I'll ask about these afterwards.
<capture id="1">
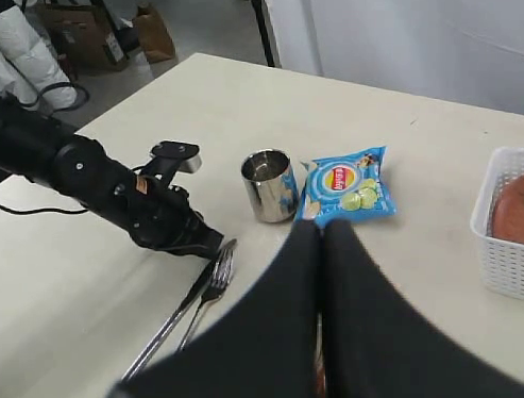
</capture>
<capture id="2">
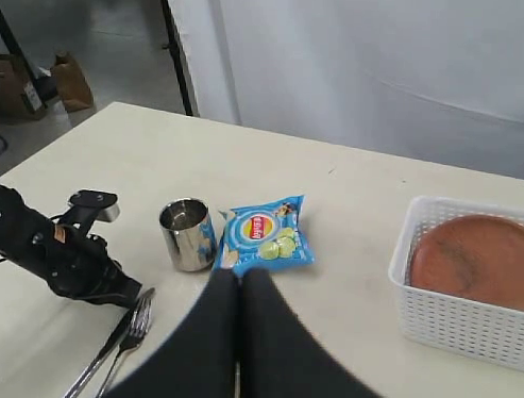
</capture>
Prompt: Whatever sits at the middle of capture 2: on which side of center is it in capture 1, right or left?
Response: Right

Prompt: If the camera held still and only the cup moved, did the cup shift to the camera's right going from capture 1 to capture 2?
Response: No

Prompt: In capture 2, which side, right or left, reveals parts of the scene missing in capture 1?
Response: Right

